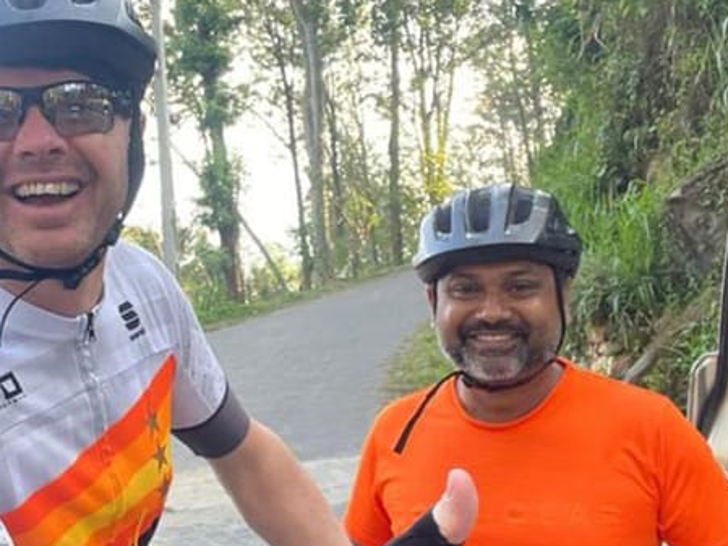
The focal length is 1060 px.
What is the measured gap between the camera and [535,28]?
1305cm

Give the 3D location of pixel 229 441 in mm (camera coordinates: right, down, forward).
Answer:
(-299, 377, 2350)

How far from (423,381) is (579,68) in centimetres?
384

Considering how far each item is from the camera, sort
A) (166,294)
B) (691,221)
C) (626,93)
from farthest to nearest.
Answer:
1. (626,93)
2. (691,221)
3. (166,294)

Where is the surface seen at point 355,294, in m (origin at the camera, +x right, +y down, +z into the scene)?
(-0.21, 0.50, 25.17)

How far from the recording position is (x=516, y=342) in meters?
2.43

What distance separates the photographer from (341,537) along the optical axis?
230 cm

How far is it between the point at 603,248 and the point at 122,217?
26.8ft

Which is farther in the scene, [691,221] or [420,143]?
[420,143]

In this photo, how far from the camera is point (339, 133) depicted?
107 feet

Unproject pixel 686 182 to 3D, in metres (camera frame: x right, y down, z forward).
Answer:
(2.59, -0.73, 9.23)

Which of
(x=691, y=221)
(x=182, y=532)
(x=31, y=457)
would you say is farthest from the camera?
(x=691, y=221)

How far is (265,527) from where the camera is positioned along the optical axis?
2356mm

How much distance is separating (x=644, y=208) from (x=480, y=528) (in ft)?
24.7

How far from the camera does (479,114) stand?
1543 inches

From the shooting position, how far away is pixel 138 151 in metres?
2.07

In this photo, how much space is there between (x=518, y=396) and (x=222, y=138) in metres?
22.7

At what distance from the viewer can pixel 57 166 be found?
183 cm

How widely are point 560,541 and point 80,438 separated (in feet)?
3.26

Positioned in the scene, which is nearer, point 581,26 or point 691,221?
point 691,221

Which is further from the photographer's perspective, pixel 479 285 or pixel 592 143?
pixel 592 143

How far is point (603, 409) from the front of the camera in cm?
234

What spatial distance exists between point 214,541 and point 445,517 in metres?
6.61
